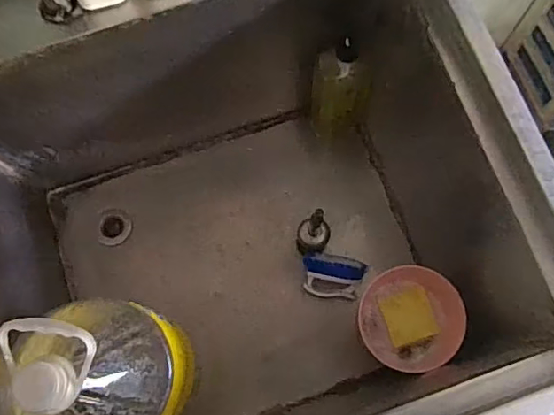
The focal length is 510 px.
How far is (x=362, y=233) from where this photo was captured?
96.7 centimetres

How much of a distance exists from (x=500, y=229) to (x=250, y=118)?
543 millimetres

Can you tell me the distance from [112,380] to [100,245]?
463 mm

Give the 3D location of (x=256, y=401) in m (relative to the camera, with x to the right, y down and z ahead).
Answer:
(-0.034, 0.338, 0.859)

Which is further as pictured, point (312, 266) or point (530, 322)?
point (312, 266)

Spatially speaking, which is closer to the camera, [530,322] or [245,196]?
[530,322]

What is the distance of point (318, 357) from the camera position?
0.889m

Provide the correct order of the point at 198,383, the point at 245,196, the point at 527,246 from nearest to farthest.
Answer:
1. the point at 527,246
2. the point at 198,383
3. the point at 245,196

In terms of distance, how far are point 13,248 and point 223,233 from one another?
0.344 m

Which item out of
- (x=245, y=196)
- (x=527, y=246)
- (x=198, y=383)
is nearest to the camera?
(x=527, y=246)

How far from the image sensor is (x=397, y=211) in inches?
37.46

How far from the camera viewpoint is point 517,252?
56.2 cm

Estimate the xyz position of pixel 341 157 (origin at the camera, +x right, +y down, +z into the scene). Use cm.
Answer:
(12.6, -9.2, 97.3)

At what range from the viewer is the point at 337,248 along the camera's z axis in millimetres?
966

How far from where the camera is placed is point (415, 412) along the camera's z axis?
19.29 inches

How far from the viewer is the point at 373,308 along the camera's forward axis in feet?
2.542

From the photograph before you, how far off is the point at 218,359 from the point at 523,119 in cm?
61.6

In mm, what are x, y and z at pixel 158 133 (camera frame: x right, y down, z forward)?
(-223, -138, 974)

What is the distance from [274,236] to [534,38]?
1.743 feet

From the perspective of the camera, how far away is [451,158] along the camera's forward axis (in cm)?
83.1

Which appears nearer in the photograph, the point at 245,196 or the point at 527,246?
the point at 527,246

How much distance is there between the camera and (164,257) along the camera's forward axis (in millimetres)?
938

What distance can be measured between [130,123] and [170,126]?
7.3 cm
